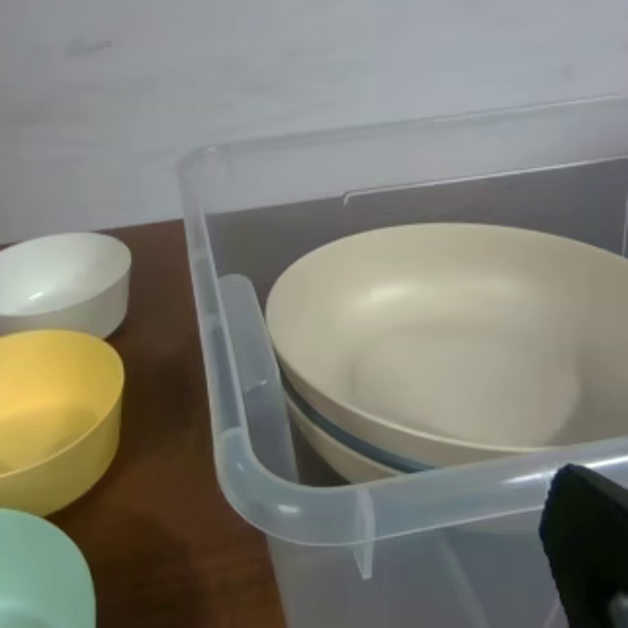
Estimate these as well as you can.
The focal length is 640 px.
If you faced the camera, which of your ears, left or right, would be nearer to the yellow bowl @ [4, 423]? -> right
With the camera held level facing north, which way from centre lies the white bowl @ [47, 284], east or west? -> west
